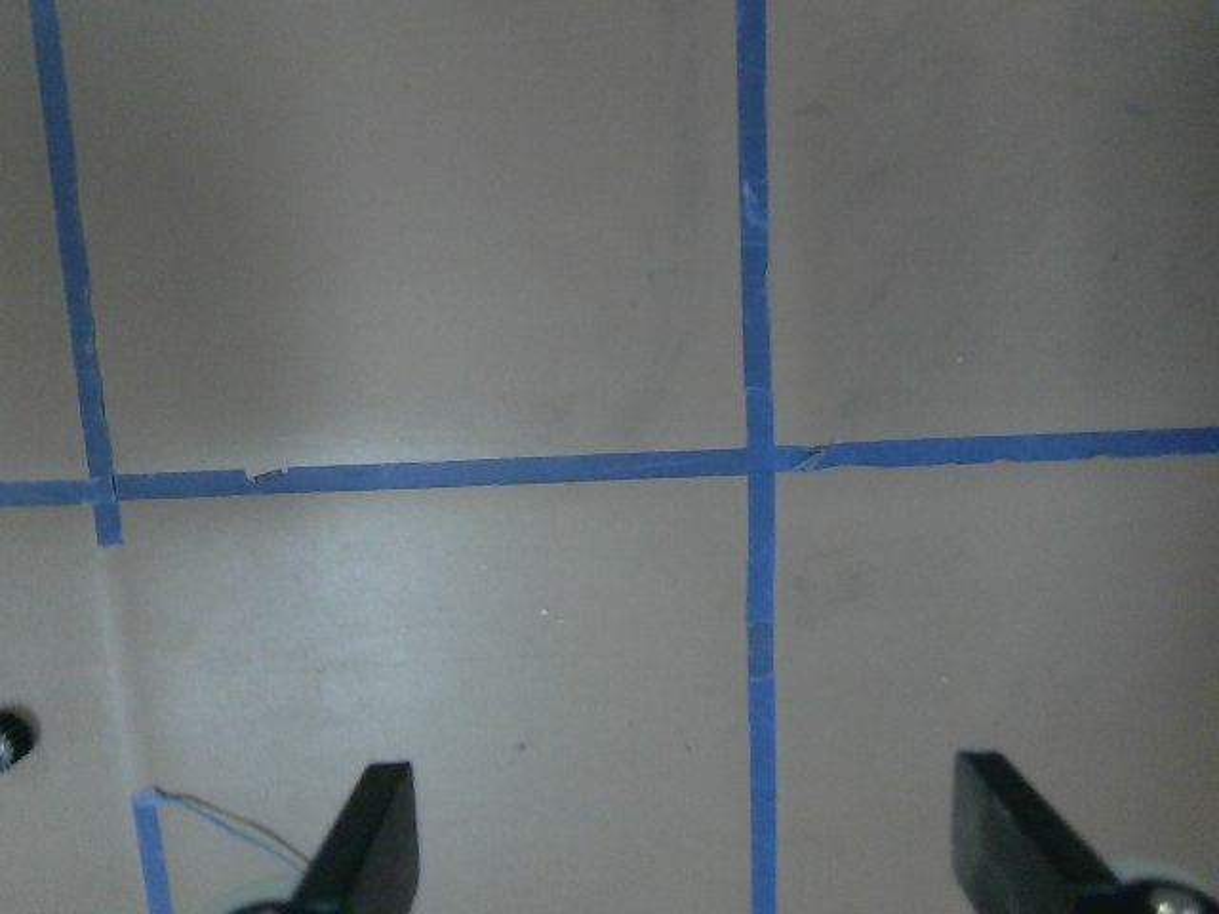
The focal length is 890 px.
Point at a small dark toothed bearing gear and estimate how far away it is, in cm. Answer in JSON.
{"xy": [14, 732], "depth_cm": 34.6}
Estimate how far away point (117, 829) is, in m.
0.357
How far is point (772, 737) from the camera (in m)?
0.343
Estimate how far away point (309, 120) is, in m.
0.310
